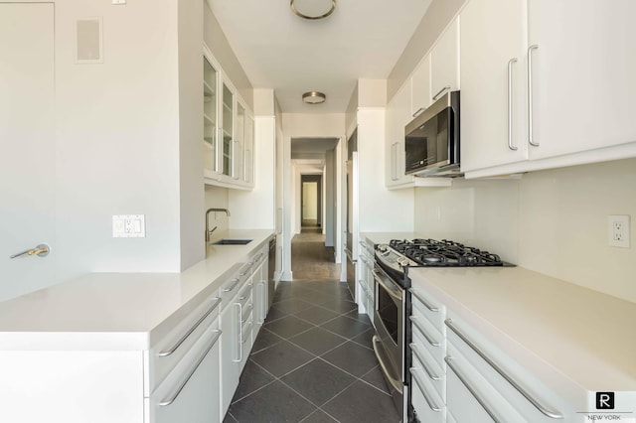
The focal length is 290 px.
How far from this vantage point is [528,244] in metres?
1.53

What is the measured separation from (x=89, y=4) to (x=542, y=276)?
8.72ft

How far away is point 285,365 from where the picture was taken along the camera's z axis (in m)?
2.27

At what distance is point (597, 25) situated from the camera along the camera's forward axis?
2.72 feet

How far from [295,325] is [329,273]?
2170 mm

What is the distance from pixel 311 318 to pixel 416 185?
1801mm

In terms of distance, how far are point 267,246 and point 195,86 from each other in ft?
5.85

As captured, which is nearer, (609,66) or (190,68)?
(609,66)

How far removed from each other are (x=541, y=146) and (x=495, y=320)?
0.63 meters

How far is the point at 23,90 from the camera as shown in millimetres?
1546

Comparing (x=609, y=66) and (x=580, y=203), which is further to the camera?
(x=580, y=203)

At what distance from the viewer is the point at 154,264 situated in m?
1.55

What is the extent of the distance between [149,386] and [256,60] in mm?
3084

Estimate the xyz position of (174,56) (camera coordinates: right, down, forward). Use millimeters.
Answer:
(-754, -817, 1536)

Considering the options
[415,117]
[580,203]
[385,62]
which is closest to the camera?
[580,203]

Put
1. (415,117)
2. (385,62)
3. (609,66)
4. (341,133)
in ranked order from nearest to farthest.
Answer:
(609,66) < (415,117) < (385,62) < (341,133)

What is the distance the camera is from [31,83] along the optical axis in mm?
1544

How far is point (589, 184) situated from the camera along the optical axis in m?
1.19

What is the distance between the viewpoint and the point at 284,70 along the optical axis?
3.33m

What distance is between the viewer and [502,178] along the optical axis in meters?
1.63

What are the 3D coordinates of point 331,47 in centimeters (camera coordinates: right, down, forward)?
(13, -159, 282)

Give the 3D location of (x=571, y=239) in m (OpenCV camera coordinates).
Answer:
(1.10, 0.12, 1.27)

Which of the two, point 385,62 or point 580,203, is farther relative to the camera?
point 385,62
